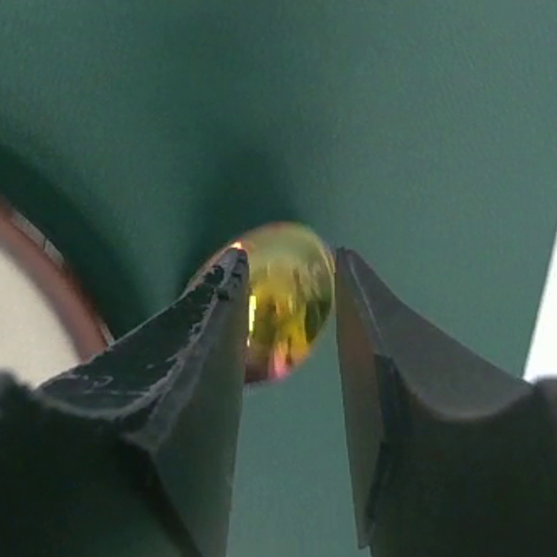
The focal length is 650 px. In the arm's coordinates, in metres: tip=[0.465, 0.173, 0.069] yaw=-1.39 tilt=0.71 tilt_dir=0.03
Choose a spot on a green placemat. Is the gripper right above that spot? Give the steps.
Green placemat: pixel (208, 81)
Spot straight below the gripper: (274, 216)
Gap right in the image ≈ -0.018 m
Gap up in the image ≈ 0.040 m
Image right, in the arm's axes = (cos(yaw), sin(yaw)) = (cos(-1.39), sin(-1.39)) = (0.180, -0.984)
Image up, in the arm's axes = (-sin(yaw), cos(yaw)) = (0.984, 0.180)
Move = gap right × image right + gap up × image up = -0.018 × (0.180, -0.984) + 0.040 × (0.984, 0.180) = (0.036, 0.025) m
New position = tip + move = (0.465, 0.173) + (0.036, 0.025) = (0.501, 0.198) m
Distance to move = √(0.036² + 0.025²) = 0.044 m
Lined up (within 0.02 m)? 0.044 ≥ 0.02, so no
